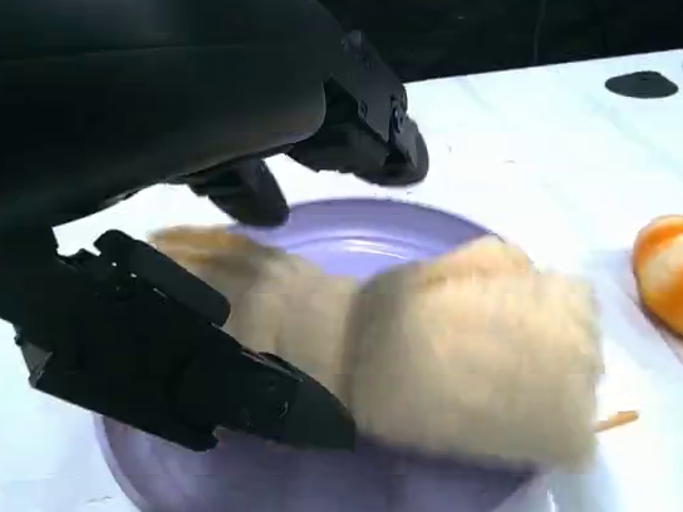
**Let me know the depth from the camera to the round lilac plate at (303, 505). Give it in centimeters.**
17.3 cm

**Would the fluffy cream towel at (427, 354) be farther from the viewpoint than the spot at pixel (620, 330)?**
nope

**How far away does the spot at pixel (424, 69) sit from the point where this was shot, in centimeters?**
76.5 cm

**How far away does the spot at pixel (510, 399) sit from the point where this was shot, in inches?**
5.6 in

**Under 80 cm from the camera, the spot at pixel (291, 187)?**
yep

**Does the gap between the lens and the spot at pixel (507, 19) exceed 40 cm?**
yep

